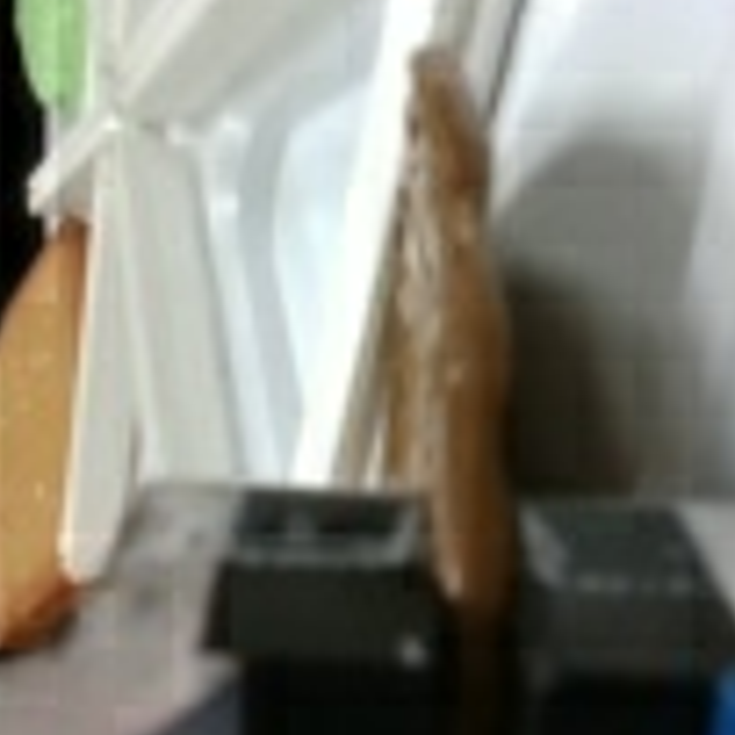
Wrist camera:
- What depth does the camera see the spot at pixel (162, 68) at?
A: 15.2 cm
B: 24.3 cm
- A: 15.2 cm
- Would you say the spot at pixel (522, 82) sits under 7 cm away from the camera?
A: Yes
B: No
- B: No
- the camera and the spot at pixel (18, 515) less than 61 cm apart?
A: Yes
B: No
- A: Yes
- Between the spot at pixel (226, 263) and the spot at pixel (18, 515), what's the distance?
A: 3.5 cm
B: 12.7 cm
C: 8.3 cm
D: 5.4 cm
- B: 12.7 cm
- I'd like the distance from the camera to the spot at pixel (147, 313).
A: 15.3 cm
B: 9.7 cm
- A: 15.3 cm
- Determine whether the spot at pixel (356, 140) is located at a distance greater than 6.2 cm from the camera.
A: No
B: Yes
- B: Yes
